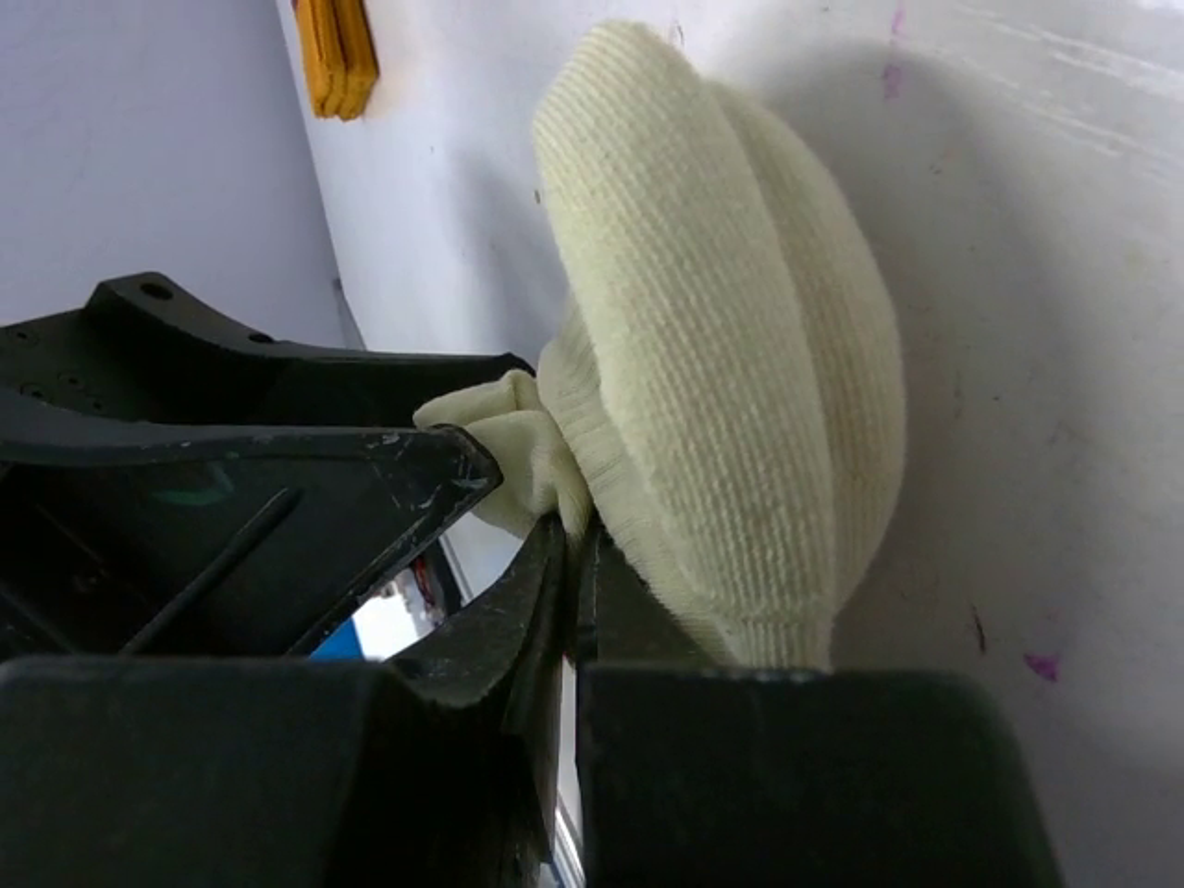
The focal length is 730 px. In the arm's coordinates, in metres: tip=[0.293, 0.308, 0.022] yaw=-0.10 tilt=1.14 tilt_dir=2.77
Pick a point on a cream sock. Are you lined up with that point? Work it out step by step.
Cream sock: at (740, 352)
Spot straight below the gripper: (628, 515)
Offset right in the picture ≈ 0.055 m
Offset up in the picture ≈ 0.071 m
Picture right, in the arm's axes = (cos(yaw), sin(yaw)) = (cos(-0.10), sin(-0.10)) = (0.995, -0.100)
Picture up, in the arm's axes = (-sin(yaw), cos(yaw)) = (0.100, 0.995)
Move = offset right × picture right + offset up × picture up = 0.055 × (0.995, -0.100) + 0.071 × (0.100, 0.995) = (0.062, 0.065) m
Target = tip + move = (0.293, 0.308) + (0.062, 0.065) = (0.355, 0.373) m
Length of the move = √(0.062² + 0.065²) = 0.090 m
Lined up (within 0.02 m)? 0.090 ≥ 0.02, so no
